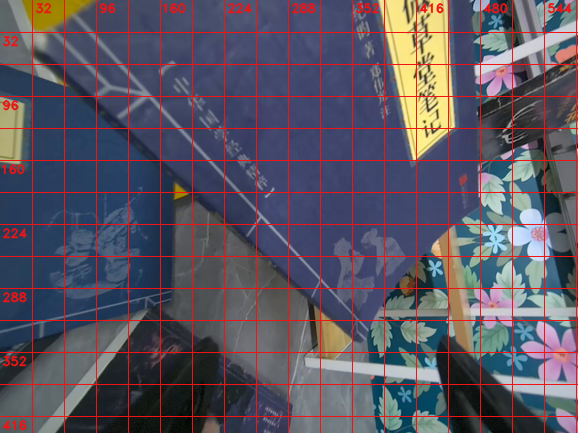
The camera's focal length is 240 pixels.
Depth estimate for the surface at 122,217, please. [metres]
0.182
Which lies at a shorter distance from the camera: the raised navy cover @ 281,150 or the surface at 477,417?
surface at 477,417
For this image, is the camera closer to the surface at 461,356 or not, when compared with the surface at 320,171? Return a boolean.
true
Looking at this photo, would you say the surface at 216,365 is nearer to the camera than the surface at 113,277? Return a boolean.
true
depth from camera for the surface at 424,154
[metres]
0.141
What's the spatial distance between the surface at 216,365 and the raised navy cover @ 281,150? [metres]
0.077
